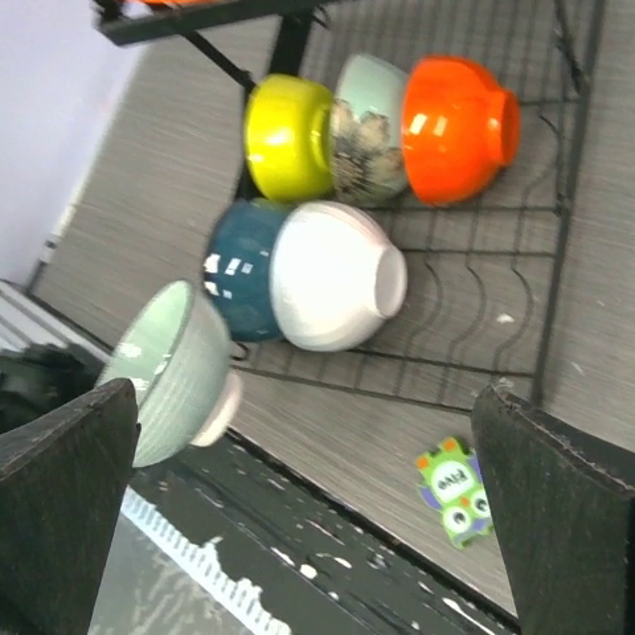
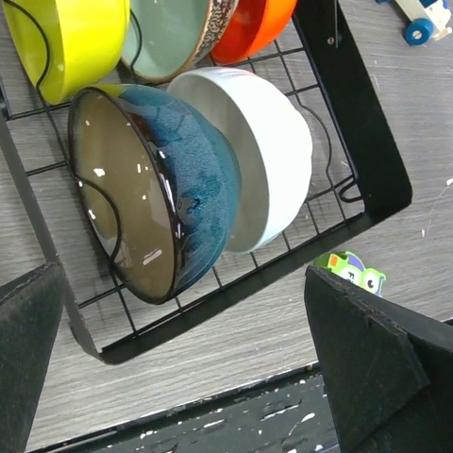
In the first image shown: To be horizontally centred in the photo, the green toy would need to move left.
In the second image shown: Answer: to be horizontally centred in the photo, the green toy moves left.
